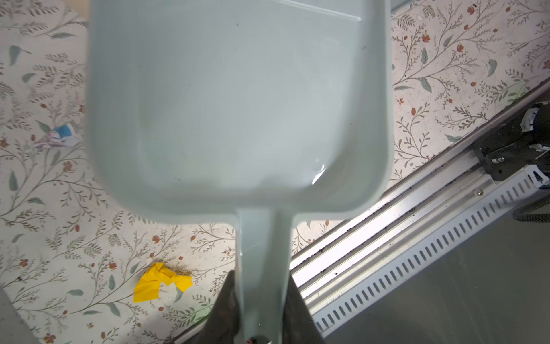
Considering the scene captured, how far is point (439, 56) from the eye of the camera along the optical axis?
0.31 m

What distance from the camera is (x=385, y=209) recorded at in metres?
0.32

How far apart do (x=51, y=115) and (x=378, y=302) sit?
0.60 meters

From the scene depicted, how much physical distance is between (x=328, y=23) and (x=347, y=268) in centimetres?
33.1

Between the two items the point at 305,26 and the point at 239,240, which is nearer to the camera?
the point at 239,240

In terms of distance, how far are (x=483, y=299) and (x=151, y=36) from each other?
1.765 ft

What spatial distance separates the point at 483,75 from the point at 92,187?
0.65 meters

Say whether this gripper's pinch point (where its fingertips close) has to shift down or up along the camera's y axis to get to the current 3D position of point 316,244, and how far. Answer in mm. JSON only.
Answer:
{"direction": "down", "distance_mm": 62}

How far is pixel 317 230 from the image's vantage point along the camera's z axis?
1.034 ft

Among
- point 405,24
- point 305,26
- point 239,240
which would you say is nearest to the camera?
point 239,240

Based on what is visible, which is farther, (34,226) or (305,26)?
(34,226)

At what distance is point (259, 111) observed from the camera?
0.10 m

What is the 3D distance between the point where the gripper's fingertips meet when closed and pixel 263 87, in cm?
8.9

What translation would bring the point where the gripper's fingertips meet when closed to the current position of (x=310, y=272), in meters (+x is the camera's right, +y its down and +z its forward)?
(0.086, 0.105, 0.222)

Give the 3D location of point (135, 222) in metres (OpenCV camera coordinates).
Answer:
(-0.199, 0.078, 0.314)

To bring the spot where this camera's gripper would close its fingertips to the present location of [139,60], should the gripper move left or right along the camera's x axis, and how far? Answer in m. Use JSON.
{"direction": "left", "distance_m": 0.051}

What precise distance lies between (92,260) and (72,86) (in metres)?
0.27

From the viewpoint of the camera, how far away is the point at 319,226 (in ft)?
1.03

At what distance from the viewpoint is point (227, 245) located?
316 mm

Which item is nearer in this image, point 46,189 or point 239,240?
point 239,240

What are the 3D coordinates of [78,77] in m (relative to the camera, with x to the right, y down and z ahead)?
(-0.286, -0.141, 0.308)

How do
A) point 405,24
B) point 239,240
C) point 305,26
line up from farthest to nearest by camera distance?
point 405,24, point 305,26, point 239,240

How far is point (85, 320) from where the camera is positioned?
1.046ft

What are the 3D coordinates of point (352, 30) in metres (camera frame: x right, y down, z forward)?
(0.047, -0.065, 0.095)

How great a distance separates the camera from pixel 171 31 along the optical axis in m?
0.09

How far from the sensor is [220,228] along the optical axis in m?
0.32

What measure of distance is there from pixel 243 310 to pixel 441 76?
0.42 m
